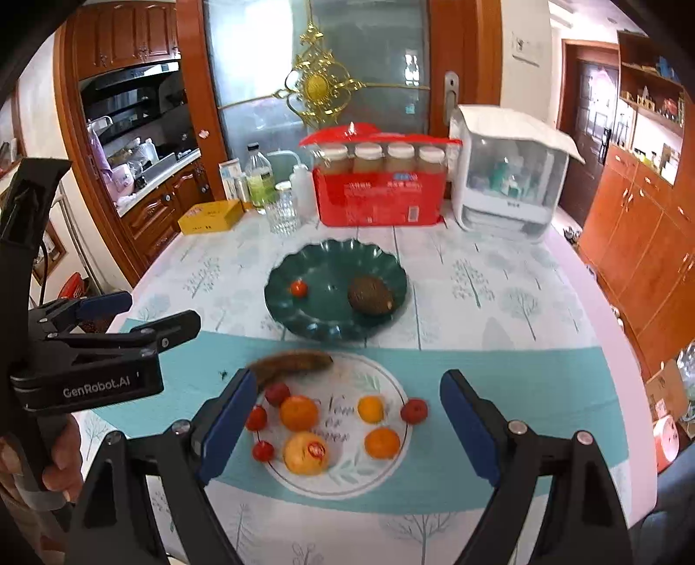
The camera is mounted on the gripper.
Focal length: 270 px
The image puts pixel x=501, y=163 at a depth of 45.4 cm.
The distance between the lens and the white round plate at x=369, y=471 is 26.1 cm.
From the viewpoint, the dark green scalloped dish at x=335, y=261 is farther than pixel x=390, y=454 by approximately 25.4 cm.
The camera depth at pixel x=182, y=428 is 7.2 cm.
